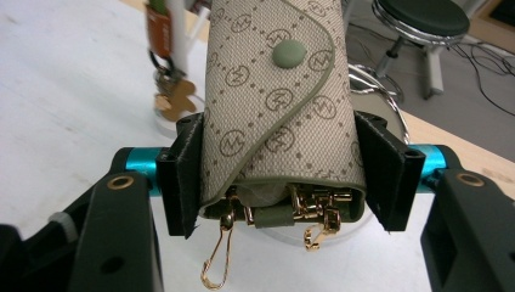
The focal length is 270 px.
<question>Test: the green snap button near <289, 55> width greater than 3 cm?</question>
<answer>Nope.</answer>
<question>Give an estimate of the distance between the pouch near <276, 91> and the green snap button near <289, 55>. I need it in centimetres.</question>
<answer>That's roughly 1.4 cm.</answer>
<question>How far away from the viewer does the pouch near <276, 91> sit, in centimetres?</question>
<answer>Looks like 9.2 cm.</answer>
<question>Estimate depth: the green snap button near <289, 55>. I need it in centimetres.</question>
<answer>Looks like 9.2 cm.</answer>
